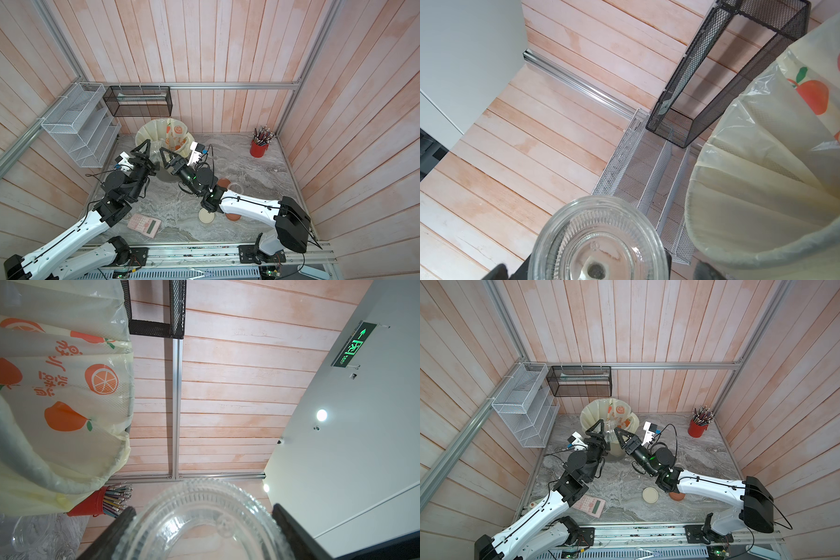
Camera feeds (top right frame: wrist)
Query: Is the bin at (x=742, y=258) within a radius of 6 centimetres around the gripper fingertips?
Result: No.
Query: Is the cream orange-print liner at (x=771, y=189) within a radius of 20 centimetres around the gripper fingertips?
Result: No.
